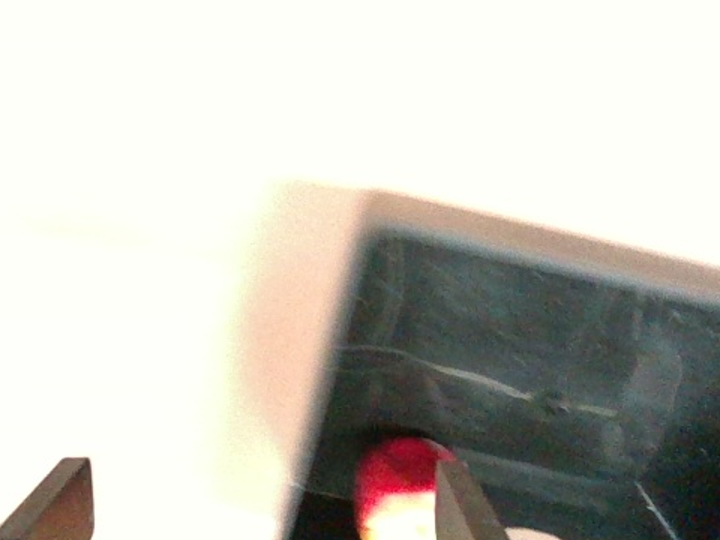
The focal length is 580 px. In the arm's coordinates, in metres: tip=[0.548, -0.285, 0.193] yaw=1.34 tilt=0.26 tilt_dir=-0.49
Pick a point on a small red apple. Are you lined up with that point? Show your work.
Small red apple: pixel (396, 470)
Spot straight below the gripper: (305, 262)
Offset right in the picture ≈ 0.057 m
Offset up in the picture ≈ -0.123 m
Picture right, in the arm's axes = (cos(yaw), sin(yaw)) = (cos(1.34), sin(1.34)) = (0.229, 0.973)
Picture up, in the arm's axes = (-sin(yaw), cos(yaw)) = (-0.973, 0.229)
Move = offset right × picture right + offset up × picture up = 0.057 × (0.229, 0.973) + (-0.123) × (-0.973, 0.229) = (0.133, 0.027) m
Target = tip + move = (0.548, -0.285) + (0.133, 0.027) = (0.681, -0.258) m
Distance to move = √(0.133² + 0.027²) = 0.136 m
Lined up (within 0.02 m)? 0.136 ≥ 0.02, so no
